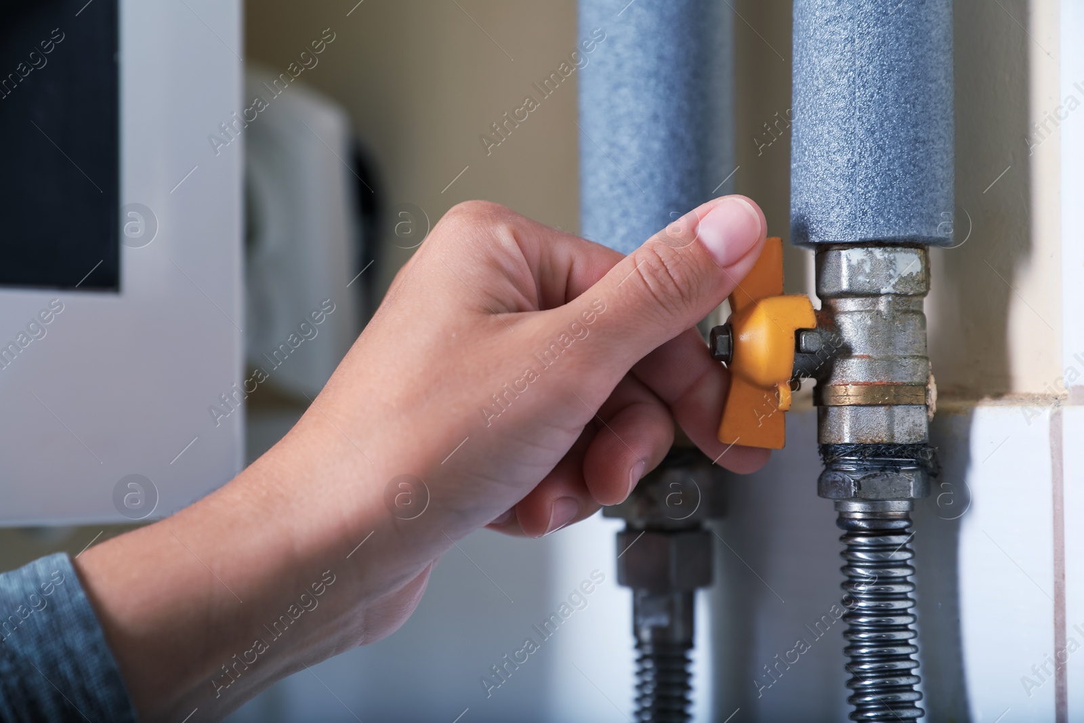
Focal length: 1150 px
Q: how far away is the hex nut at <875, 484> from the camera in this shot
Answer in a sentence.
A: I'd estimate 288mm.
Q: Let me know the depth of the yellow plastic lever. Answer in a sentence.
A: The depth is 291mm.
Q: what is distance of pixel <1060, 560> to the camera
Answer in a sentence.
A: Pixel <1060, 560> sits about 283mm away.
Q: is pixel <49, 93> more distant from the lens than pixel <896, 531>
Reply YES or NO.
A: YES
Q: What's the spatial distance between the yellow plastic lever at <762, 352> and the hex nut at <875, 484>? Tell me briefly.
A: About 43mm.
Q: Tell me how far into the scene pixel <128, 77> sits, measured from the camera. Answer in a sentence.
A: The camera is 361mm from pixel <128, 77>.
